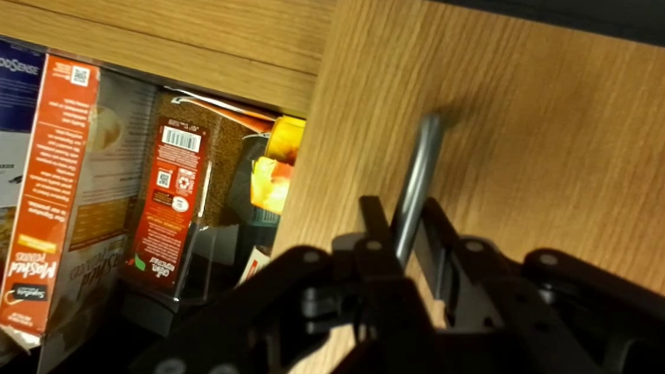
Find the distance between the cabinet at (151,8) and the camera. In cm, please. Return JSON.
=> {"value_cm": 21.3}
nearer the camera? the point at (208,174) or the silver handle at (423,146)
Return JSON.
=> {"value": "silver handle at (423,146)"}
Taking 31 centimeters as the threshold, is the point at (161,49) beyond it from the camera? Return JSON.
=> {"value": false}
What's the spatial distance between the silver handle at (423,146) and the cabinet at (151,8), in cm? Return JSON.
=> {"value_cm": 15.8}
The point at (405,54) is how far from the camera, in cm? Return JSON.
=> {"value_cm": 17.5}
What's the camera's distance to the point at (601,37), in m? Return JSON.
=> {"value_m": 0.166}
